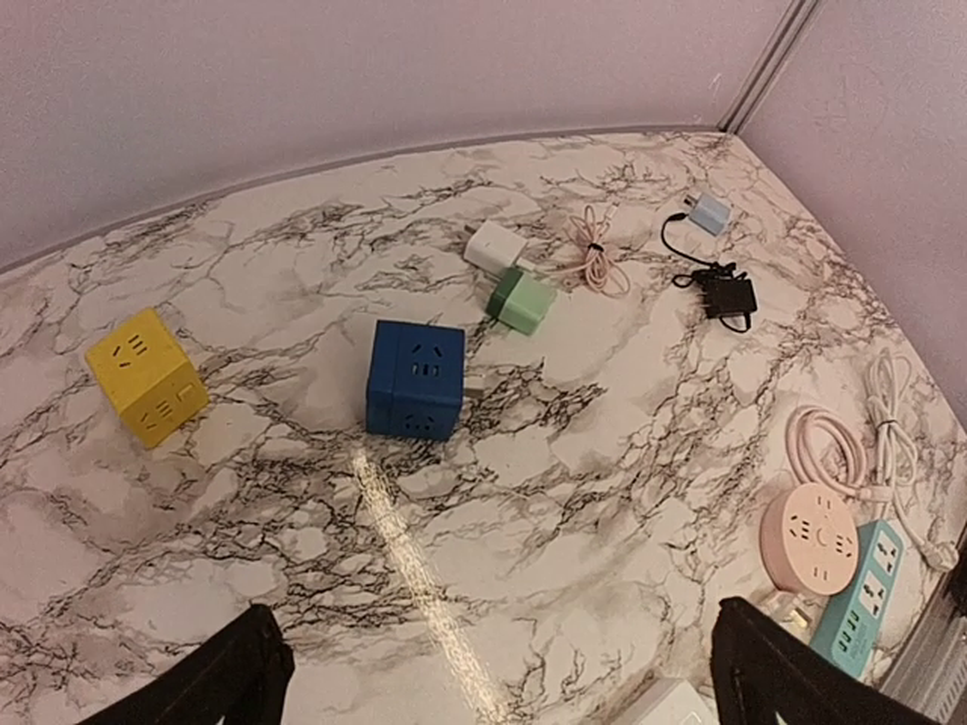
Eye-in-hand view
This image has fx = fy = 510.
**How wide does the hand have to open to take the blue cube socket near column 414, row 388?**
About 6 cm.

**how wide is the green plug adapter near column 522, row 301, more than 2 cm?**
Yes.

**Is the yellow cube near column 139, row 363 farther from the camera than the green plug adapter near column 522, row 301, or is it the other way around?**
The green plug adapter.

**I'd like to know the width of the white adapter near column 494, row 248.**
About 4 cm.

